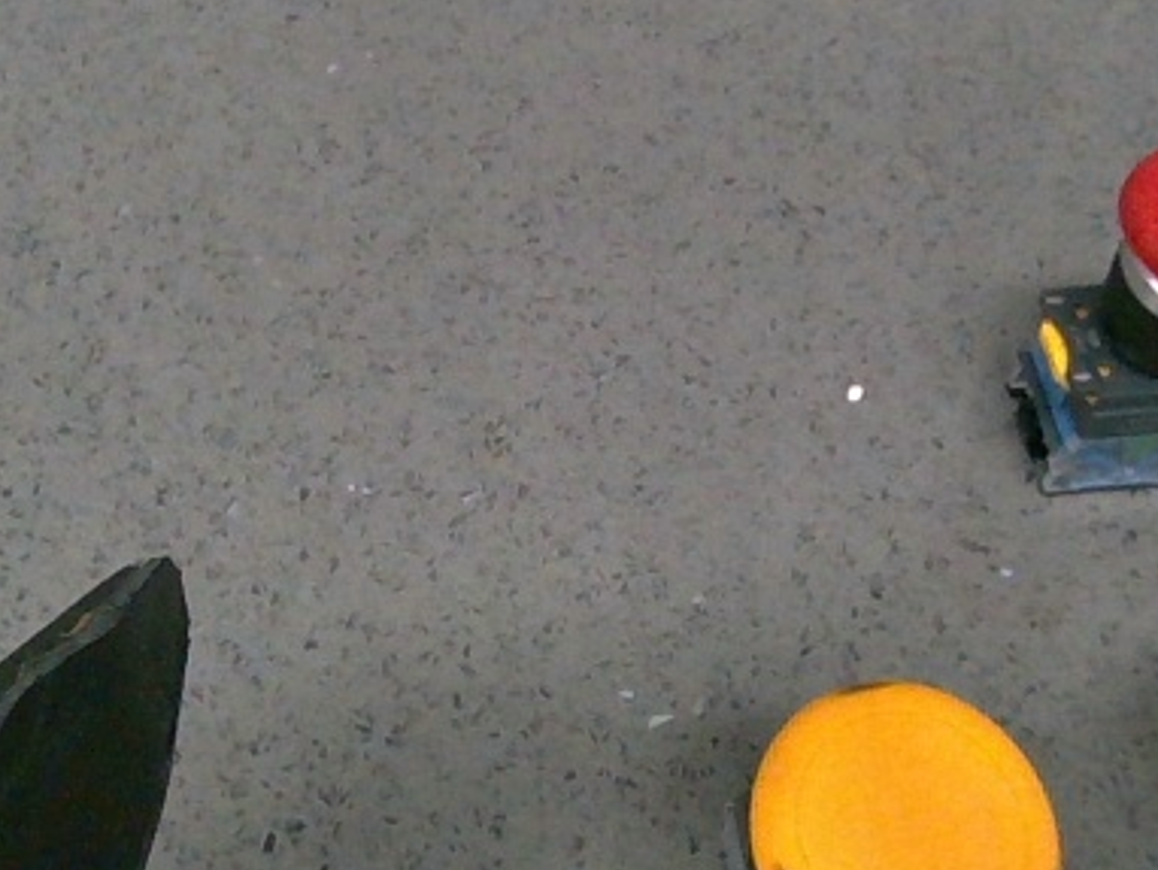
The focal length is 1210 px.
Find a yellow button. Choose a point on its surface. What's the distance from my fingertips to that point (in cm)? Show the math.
Where the fingertips would meet: pixel (660, 589), depth ~ 10.2 cm
Yellow button: pixel (901, 816), depth ~ 14.8 cm
Ahead = object depth - fingertip depth = 14.8 - 10.2 = 4.6 cm
Right of the fingertips ~ 3.4 cm
Down from the fingertips ~ 3.8 cm
Distance = sqrt(ahead**2 + right**2 + down**2) = sqrt(4.6**2 + 3.4**2 + 3.8**2) = 6.9 cm
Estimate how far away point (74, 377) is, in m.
0.279
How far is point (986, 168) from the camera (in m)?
0.311
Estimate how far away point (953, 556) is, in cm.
24.8
